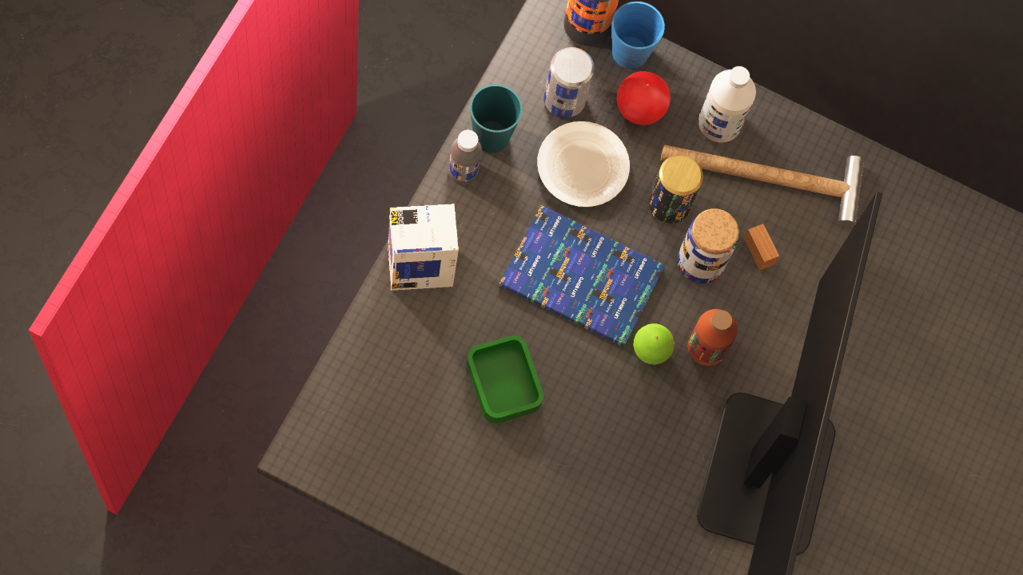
[request] How far does the monitor near (787, 452) lie from the point of view of this shot? Answer in meters.
[reply] 2.84 m.
[request] i need the depth for point (821, 346)
Answer in meters.
[reply] 2.83 m.
[request] Is the camera more than 5.1 m away from point (659, 72)?
[reply] No.
